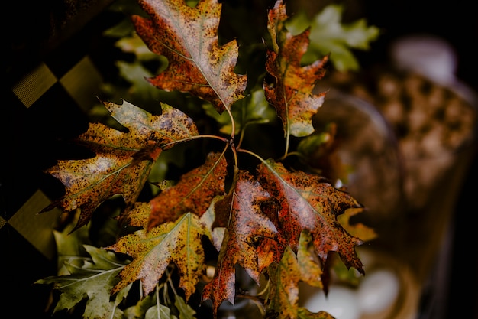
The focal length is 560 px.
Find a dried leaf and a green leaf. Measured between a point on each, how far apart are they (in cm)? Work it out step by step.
Dried leaf: at (117, 157), depth ≈ 47.9 cm
Green leaf: at (90, 284), depth ≈ 51.8 cm
Difference across the image ≈ 12.2 cm
Depth difference = 51.8 − 47.9 = 3.9 cm
Distance = √(difference across the image² + depth difference²) = √(12.2² + 3.9²) = 12.8 cm
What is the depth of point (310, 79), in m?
0.496
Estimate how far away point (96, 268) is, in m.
0.528
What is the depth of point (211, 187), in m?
0.463
